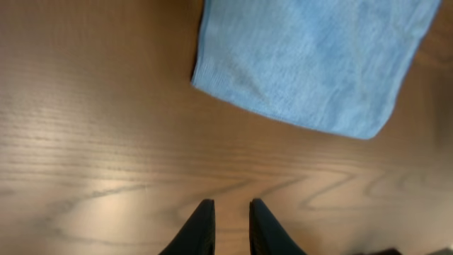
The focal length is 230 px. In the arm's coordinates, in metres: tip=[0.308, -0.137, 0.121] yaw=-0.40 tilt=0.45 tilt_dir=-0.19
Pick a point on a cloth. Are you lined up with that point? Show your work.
Cloth: pixel (304, 59)
Going straight down, the gripper lands at: (165, 117)
Gap right in the picture ≈ 0.149 m
Gap up in the picture ≈ 0.047 m
Picture right, in the arm's axes = (cos(yaw), sin(yaw)) = (cos(-0.40), sin(-0.40)) = (0.921, -0.389)
Picture up, in the arm's axes = (-sin(yaw), cos(yaw)) = (0.389, 0.921)
Move = gap right × picture right + gap up × picture up = 0.149 × (0.921, -0.389) + 0.047 × (0.389, 0.921) = (0.156, -0.015) m
Target = tip + move = (0.308, -0.137) + (0.156, -0.015) = (0.464, -0.152) m
Length of the move = √(0.156² + (-0.015)²) = 0.157 m
Lined up (within 0.02 m)? 0.157 ≥ 0.02, so no
